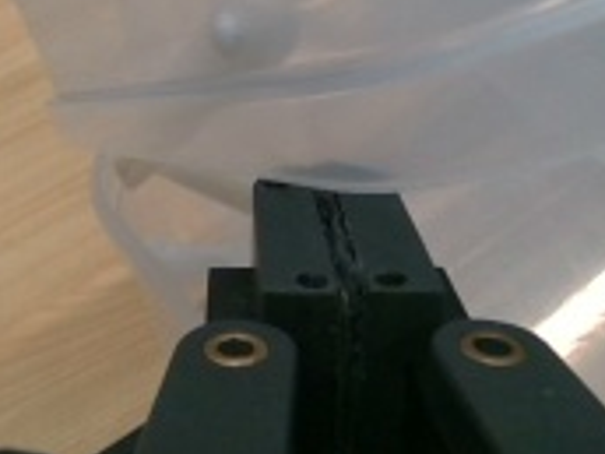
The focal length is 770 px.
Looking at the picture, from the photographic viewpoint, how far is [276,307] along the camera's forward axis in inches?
3.36

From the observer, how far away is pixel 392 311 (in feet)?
0.280

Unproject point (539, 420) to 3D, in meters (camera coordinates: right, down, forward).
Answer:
(0.020, 0.016, 0.068)

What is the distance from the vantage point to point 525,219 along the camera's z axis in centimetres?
32.4

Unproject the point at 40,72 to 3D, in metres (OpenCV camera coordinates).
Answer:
(-0.140, -0.082, 0.392)

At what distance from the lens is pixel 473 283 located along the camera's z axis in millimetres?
304

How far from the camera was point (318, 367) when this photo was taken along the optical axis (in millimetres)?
86

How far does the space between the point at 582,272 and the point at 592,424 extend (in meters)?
0.253

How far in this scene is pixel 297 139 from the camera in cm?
14.0

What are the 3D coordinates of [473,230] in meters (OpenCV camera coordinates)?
(0.069, 0.001, 0.320)

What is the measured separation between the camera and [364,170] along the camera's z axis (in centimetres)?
13.4

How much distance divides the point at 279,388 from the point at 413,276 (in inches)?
0.97

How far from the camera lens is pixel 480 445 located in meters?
0.067

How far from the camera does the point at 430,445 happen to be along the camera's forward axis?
0.083 metres

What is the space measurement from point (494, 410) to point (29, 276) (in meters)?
0.275
